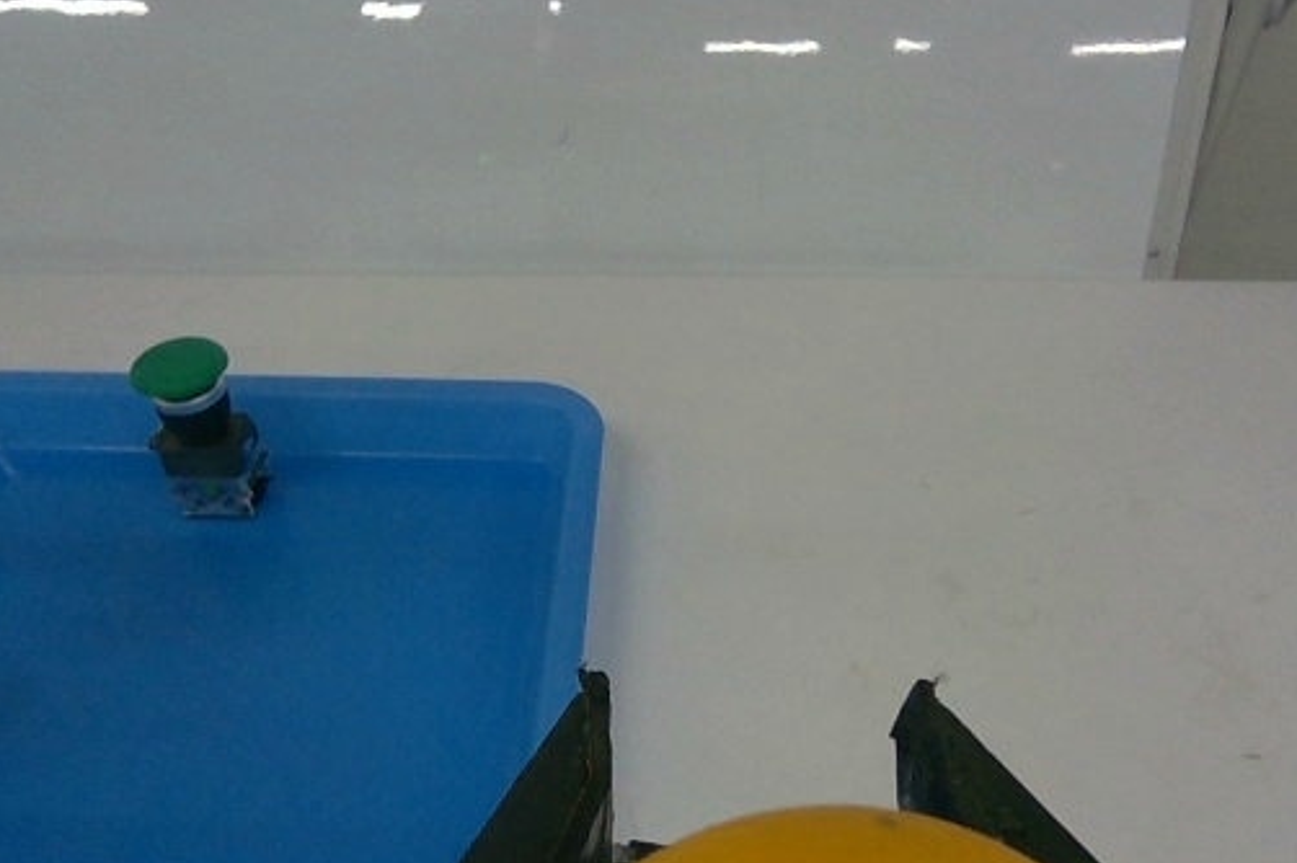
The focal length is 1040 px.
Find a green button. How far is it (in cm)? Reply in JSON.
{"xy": [179, 368], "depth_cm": 41.1}
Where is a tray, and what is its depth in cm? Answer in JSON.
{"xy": [254, 727], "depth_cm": 37.6}
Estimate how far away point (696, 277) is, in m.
0.620
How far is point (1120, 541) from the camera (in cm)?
46.0
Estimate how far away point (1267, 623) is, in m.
0.425
